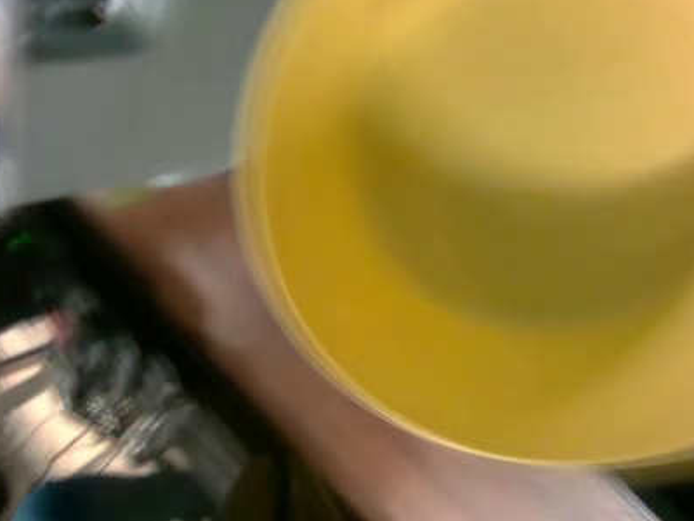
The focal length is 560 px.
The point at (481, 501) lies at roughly 23.1 centimeters from the camera.
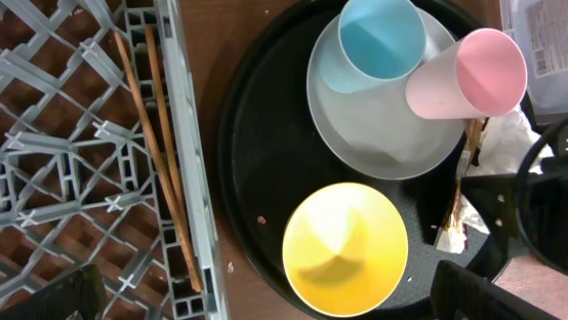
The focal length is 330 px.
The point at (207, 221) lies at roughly 23.0 centimeters from the camera.
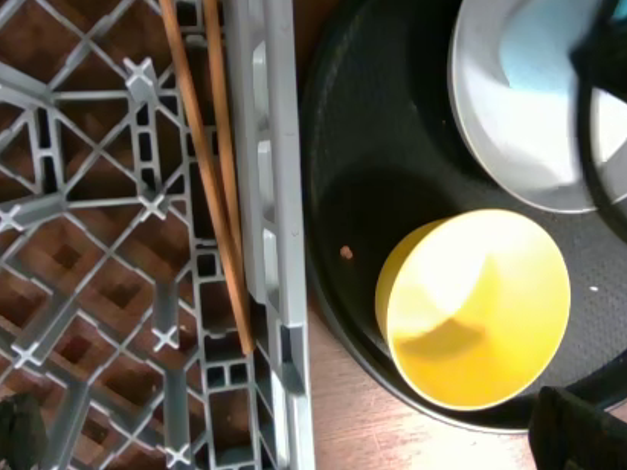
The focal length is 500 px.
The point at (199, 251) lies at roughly 27.5 centimeters from the camera.
